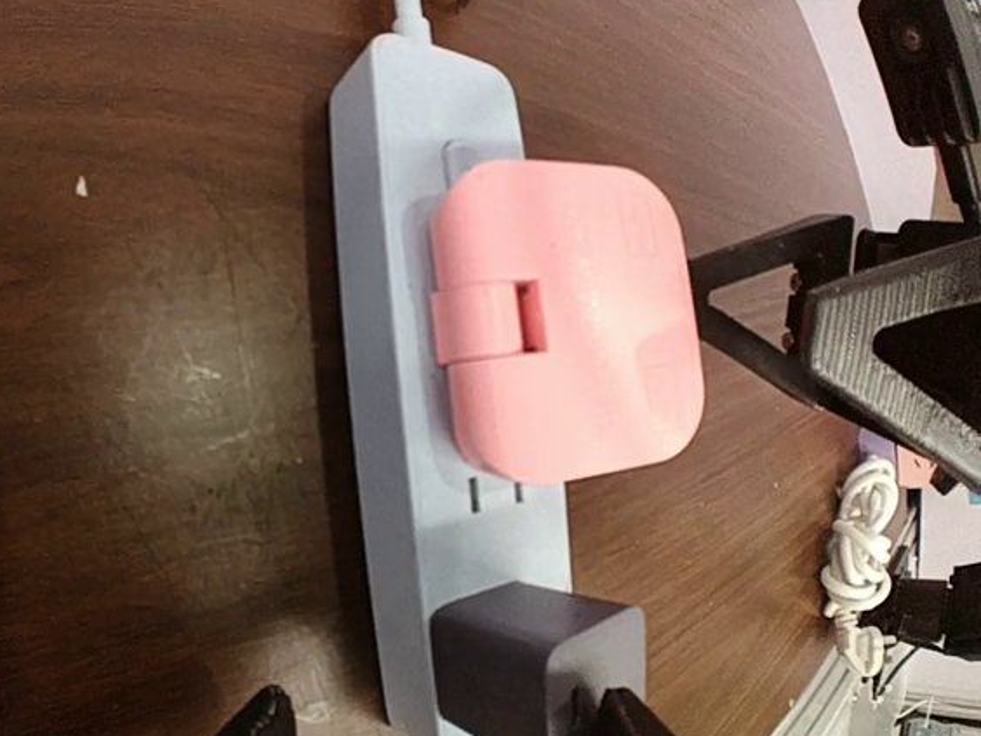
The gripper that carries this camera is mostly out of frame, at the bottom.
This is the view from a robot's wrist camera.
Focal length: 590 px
how much up/down does the arm need to go, in the gripper's frame, to face the power strip @ [421, 112] straight on
I need it in inches. Answer: 3.9 inches up
Relative to the gripper, how far over to the left or right is the power strip @ [421, 112] in inches? Answer: 0.2 inches to the left
In the direction the fingers point, how far is the power strip @ [421, 112] ahead of the jaws in inches? Answer: approx. 3.0 inches
